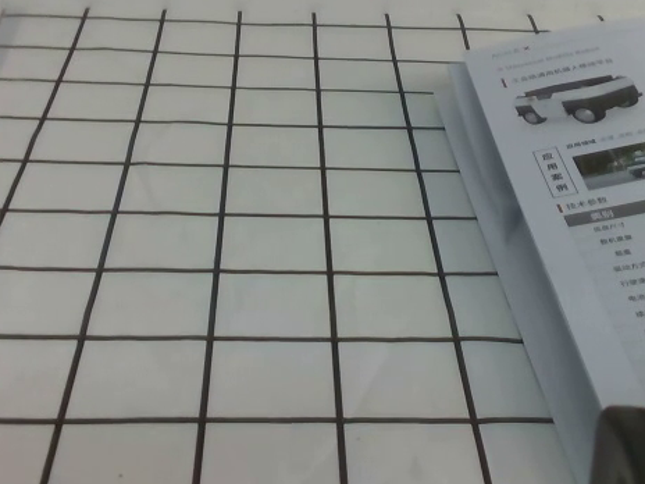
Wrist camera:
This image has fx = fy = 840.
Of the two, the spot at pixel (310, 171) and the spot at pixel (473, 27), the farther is the spot at pixel (473, 27).
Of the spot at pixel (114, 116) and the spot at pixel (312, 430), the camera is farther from the spot at pixel (114, 116).
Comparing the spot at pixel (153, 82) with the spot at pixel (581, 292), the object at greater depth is the spot at pixel (153, 82).
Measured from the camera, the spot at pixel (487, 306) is 353 millimetres away.
